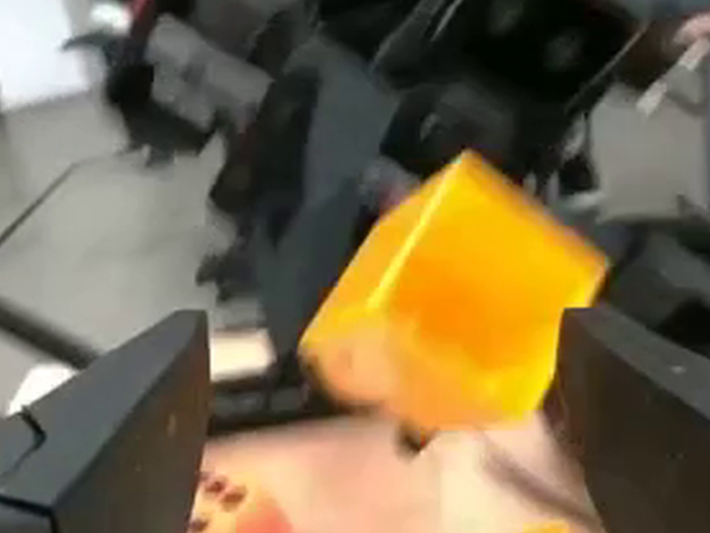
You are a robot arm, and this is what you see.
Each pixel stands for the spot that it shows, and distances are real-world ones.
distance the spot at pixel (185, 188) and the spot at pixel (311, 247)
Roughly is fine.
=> Somewhere around 4042 millimetres.
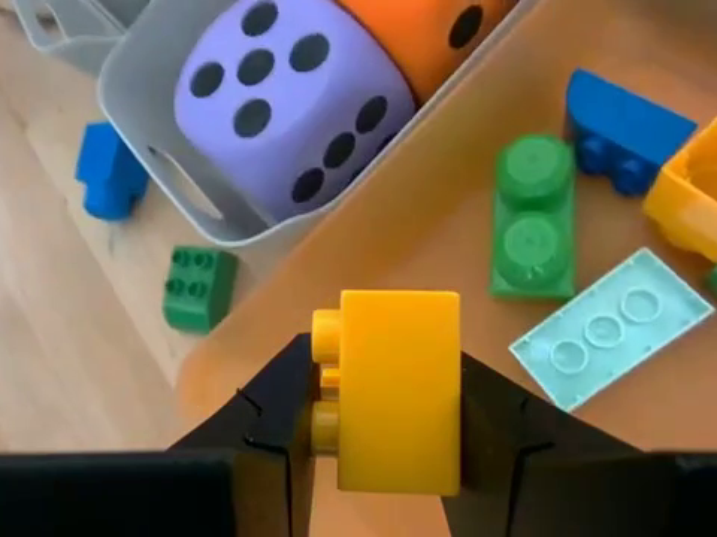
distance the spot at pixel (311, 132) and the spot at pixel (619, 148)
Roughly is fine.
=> Somewhere around 115 millimetres.
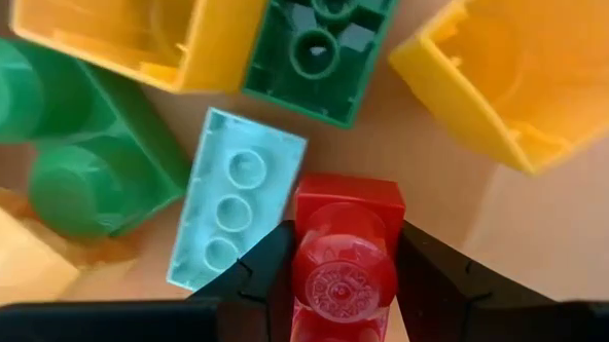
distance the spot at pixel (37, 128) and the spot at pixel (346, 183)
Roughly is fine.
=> Somewhere around 84 millimetres.
